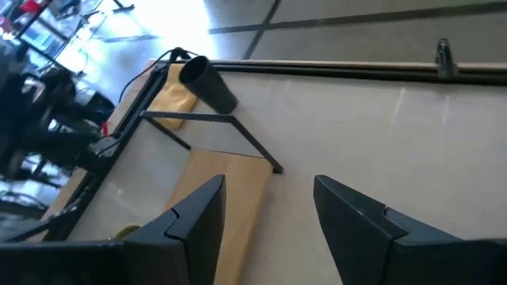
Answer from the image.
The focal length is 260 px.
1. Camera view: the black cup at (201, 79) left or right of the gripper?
Left.
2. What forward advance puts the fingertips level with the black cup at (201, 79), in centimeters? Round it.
42 centimeters.
